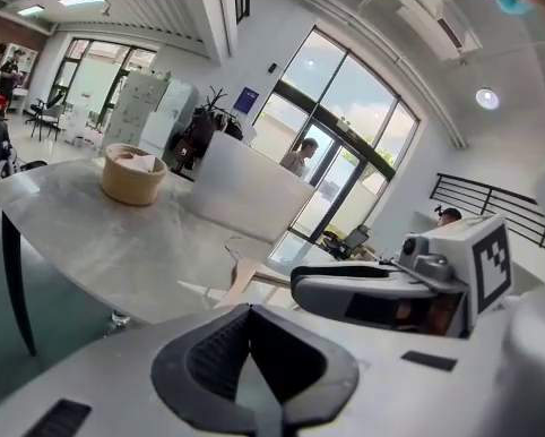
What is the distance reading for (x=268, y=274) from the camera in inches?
15.10

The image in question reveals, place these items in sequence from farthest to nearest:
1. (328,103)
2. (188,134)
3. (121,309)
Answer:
(328,103) → (188,134) → (121,309)

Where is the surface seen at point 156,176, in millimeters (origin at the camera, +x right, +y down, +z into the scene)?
(-252, -95, 318)

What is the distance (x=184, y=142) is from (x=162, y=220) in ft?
8.040

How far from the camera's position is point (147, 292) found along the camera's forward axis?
0.178 meters

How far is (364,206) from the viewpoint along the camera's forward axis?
4196 millimetres

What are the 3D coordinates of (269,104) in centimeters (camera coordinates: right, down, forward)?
(0.1, -232.5, 314.5)

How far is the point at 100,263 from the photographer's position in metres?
0.158

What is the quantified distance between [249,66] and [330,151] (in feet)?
7.893

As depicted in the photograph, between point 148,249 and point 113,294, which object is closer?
point 113,294

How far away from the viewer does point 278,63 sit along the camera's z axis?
2.676 m

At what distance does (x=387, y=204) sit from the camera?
3932 mm

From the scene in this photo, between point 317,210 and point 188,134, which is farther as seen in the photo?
point 317,210

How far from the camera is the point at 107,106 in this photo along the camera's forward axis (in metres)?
2.399

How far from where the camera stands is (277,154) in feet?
11.469

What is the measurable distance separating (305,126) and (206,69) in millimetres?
2276

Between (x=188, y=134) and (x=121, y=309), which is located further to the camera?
(x=188, y=134)

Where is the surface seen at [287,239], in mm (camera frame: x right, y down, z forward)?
(71, 97, 794)

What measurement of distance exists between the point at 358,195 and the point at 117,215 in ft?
15.002

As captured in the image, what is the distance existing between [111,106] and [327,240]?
583.3 centimetres

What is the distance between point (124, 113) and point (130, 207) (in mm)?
3452

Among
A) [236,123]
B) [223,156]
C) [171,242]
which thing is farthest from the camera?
[236,123]

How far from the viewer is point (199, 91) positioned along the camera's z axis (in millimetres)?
2589
